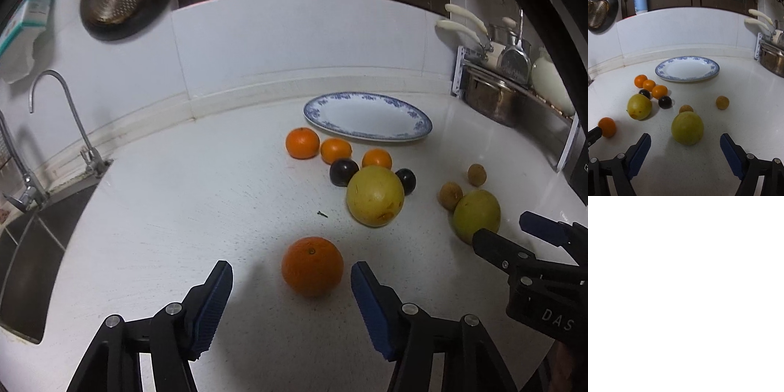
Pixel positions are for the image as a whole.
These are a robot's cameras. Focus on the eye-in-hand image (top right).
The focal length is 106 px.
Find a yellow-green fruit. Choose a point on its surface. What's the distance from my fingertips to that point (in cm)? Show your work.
Where the fingertips would meet: at (686, 133), depth: about 12.9 cm
Yellow-green fruit: at (687, 127), depth: about 13.3 cm
Forward = object depth - fingertip depth = 13.3 - 12.9 = 0.4 cm
Right of the fingertips: about 0.1 cm
Down from the fingertips: about -0.7 cm
Total distance = sqrt(forward^2 + right^2 + down^2) = sqrt(0.4^2 + 0.1^2 + (-0.7)^2) = 0.8 cm
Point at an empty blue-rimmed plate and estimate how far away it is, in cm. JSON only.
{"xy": [716, 67], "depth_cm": 33.4}
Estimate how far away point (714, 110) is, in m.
0.21
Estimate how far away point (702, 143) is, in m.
0.16
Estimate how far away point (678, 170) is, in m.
0.13
